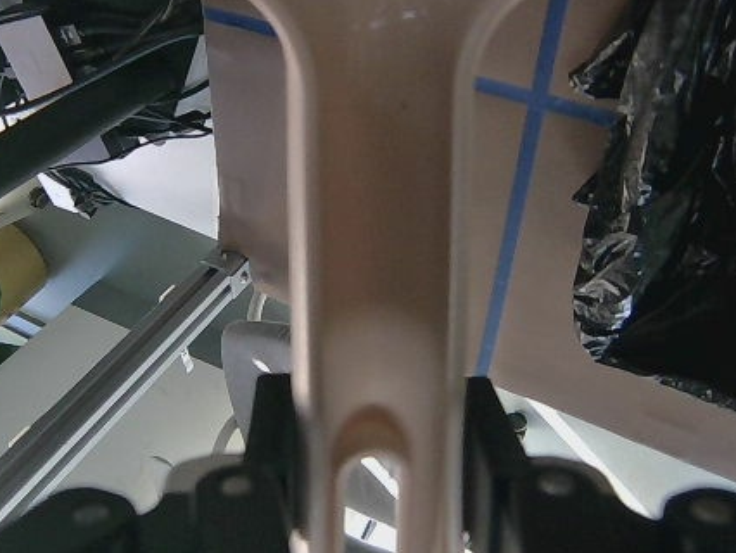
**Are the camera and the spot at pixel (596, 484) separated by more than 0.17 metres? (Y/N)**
N

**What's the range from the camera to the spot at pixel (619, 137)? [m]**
About 0.414 metres.

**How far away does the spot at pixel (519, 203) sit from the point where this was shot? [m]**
Around 0.531 metres.

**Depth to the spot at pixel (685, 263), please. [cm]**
It's roughly 42.7 centimetres from the lens.

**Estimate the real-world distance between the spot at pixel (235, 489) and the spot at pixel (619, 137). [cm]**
Around 35.4 centimetres.

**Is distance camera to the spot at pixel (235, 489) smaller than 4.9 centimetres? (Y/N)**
N

